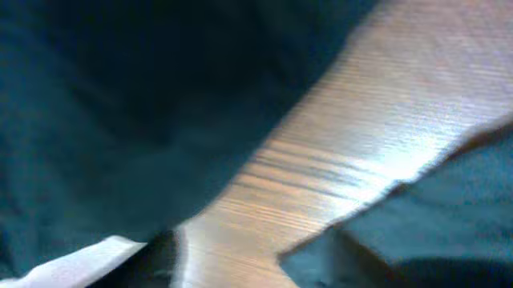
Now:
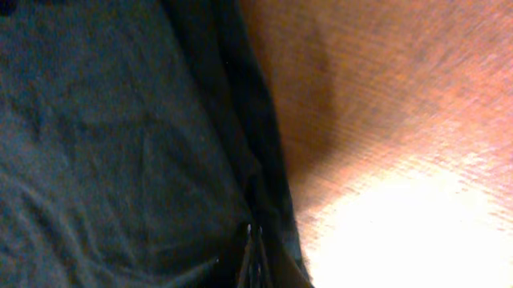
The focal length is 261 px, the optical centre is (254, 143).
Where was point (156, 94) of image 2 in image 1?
[94, 60]
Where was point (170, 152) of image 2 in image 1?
[113, 94]
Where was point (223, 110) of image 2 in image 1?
[131, 57]
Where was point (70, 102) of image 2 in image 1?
[53, 82]
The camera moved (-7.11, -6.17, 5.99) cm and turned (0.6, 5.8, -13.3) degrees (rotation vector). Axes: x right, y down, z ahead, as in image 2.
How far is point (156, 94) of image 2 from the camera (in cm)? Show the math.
In image 1: (94, 60)
Lens distortion: small
Corrected for the turn = (94, 60) rotated by (-0.6, -5.8, 13.3) degrees = (82, 18)
Shift in y = 18 - 94 = -76 px
Pixels from centre = 18 - 143 = -125 px
Depth = (focal length * move down - pixels from centre * move ahead) / shift = (261 * (-6.17) - (-125) * 5.99) / (-76) = (-1610.37 - (-748.75)) / (-76) = -861.62 / (-76) = 11.3 cm
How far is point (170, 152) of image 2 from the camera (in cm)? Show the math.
In image 1: (113, 94)
Lens distortion: small
Corrected for the turn = (113, 94) rotated by (-0.6, -5.8, 13.3) degrees = (94, 58)
Shift in y = 58 - 152 = -94 px
Pixels from centre = 58 - 143 = -85 px
Depth = (focal length * move down - pixels from centre * move ahead) / shift = (261 * (-6.17) - (-85) * 5.99) / (-94) = (-1610.37 - (-509.15)) / (-94) = -1101.22 / (-94) = 11.7 cm
